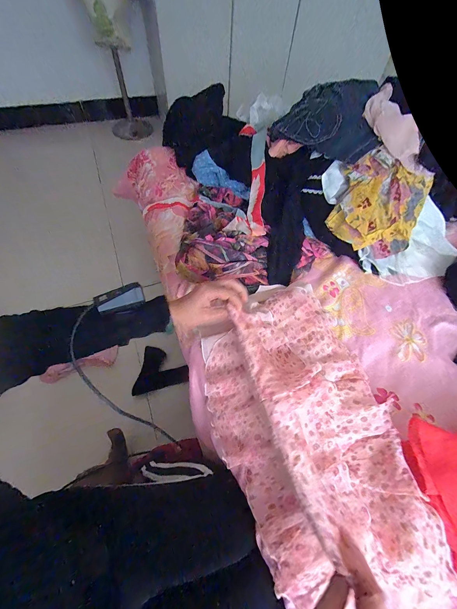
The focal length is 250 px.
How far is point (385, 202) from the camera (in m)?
0.612
